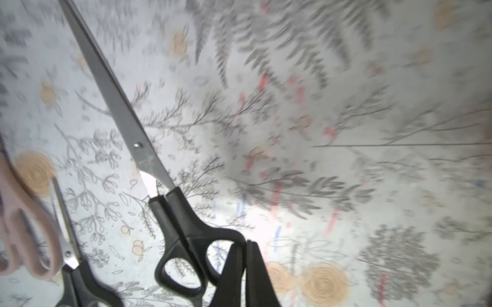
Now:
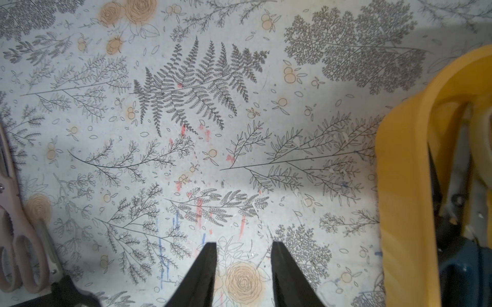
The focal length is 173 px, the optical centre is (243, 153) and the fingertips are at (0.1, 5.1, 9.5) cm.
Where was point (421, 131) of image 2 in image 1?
out of view
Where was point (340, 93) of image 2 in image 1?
out of view
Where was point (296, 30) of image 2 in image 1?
out of view
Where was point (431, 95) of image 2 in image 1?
out of view
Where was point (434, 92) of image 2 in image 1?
out of view
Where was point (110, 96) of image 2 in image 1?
[145, 13]
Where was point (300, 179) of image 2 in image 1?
[423, 170]
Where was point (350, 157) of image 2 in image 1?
out of view
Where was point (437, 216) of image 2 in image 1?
out of view
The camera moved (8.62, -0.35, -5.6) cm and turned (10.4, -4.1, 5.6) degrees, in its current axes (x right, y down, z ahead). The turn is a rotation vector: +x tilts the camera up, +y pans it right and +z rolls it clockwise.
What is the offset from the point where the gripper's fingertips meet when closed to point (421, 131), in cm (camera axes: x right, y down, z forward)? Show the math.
In image 1: out of view, so can't triangulate
Depth ≈ 9.9 cm
Right of the camera = (x - centre x) · depth / focal length = (421 - 243) · 9.9 / 173 = 10.2 cm
Down from the camera = (y - centre y) · depth / focal length = (131 - 153) · 9.9 / 173 = -1.3 cm
From the fingertips = (right, down, depth) - fingertips = (10.2, -1.3, 9.9) - (0.1, 5.1, 9.5) = (10.1, -6.4, 0.4) cm
Between the fingers? no
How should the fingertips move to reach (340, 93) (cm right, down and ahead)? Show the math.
In image 1: out of view, so can't triangulate
Depth ≈ 16.8 cm
Right of the camera ≈ 9.5 cm
Down from the camera ≈ -5.4 cm
From the fingertips = (right, down, depth) - fingertips = (9.5, -5.4, 16.8) - (0.1, 5.1, 9.5) = (9.4, -10.5, 7.3) cm
Between the fingers? no
